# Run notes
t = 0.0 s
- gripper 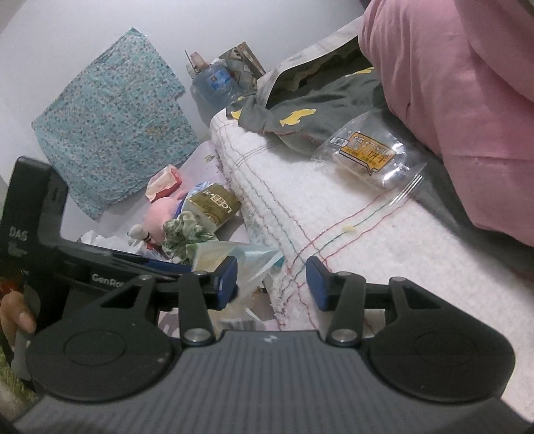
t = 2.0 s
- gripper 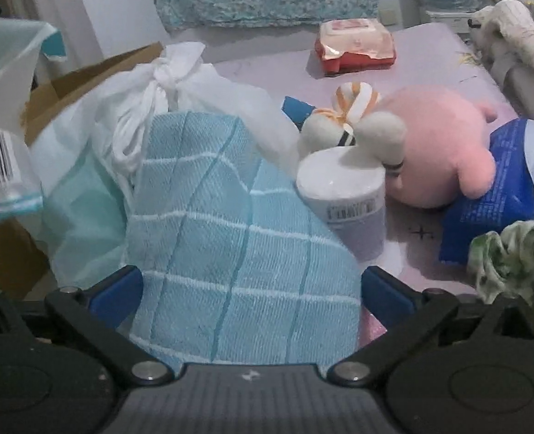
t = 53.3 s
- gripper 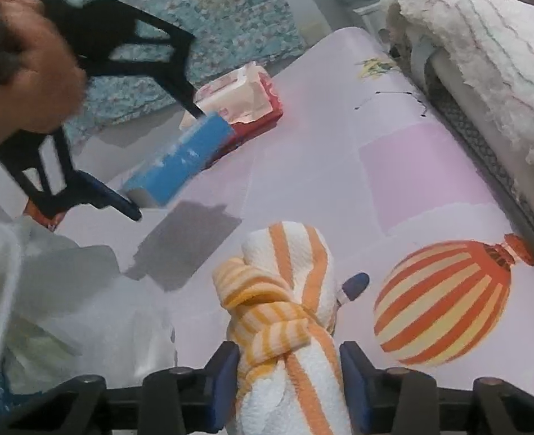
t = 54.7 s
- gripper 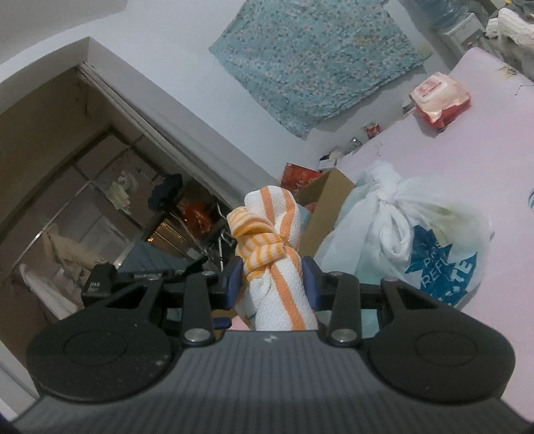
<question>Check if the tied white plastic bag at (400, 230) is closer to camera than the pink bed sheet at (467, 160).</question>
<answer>Yes.</answer>
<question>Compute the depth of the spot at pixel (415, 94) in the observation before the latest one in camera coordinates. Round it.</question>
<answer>33 cm.</answer>
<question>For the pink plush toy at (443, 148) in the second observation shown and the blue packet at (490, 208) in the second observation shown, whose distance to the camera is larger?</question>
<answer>The pink plush toy.</answer>
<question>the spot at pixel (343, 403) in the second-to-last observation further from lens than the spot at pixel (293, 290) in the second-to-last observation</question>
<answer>No.</answer>
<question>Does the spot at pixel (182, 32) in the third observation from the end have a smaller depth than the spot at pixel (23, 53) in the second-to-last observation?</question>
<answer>No.</answer>
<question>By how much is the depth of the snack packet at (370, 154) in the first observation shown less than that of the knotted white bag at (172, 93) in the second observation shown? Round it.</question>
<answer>5 cm.</answer>
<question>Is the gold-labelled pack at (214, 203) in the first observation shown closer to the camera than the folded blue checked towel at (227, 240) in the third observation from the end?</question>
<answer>No.</answer>
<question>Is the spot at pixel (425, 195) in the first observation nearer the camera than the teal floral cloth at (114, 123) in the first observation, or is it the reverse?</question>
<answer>The spot at pixel (425, 195) in the first observation.</answer>
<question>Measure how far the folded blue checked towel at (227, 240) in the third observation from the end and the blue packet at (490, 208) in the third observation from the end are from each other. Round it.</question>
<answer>12 cm.</answer>
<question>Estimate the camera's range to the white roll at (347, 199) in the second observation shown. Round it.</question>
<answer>17 cm.</answer>
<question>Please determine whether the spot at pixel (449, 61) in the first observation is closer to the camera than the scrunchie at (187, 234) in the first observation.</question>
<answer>Yes.</answer>
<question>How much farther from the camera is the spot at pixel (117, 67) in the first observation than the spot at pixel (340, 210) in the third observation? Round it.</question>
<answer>111 cm.</answer>
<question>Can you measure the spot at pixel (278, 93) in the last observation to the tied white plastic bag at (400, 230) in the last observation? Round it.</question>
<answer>176 cm.</answer>
